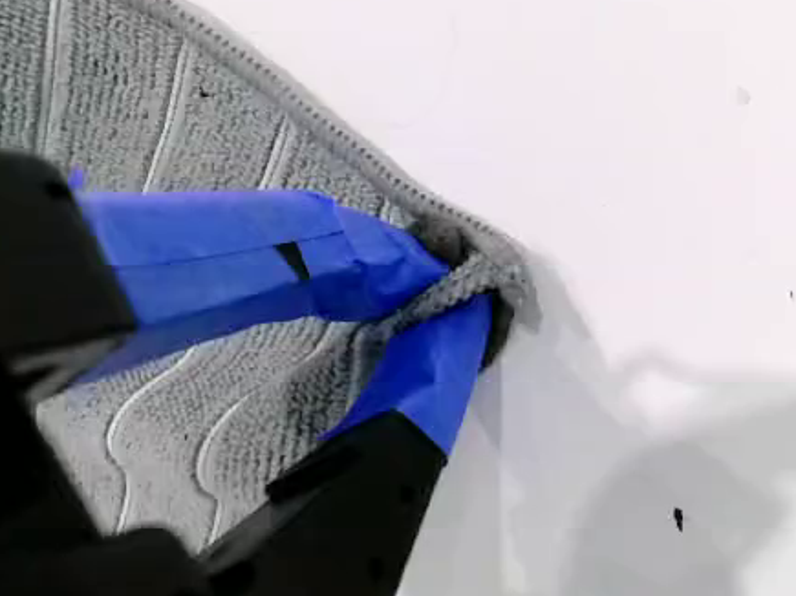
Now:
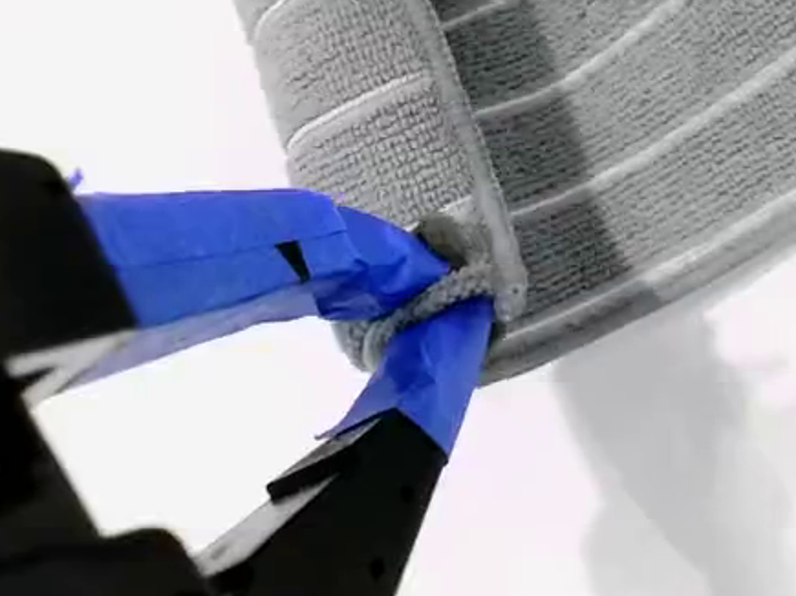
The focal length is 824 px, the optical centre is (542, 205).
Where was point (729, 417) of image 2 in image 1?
out of view
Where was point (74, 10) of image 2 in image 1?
out of view
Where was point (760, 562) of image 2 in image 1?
out of view
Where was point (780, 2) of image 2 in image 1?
out of view
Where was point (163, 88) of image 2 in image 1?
out of view
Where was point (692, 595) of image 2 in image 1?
out of view
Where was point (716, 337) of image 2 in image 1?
out of view
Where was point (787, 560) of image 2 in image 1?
out of view
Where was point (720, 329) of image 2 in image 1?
out of view
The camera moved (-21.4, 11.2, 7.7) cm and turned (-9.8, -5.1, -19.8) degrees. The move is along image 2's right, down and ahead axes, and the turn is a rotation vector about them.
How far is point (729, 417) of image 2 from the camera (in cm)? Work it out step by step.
In image 1: out of view, so can't triangulate
Depth ≈ 20.4 cm
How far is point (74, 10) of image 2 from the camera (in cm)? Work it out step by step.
In image 1: out of view, so can't triangulate
Depth ≈ 32.3 cm
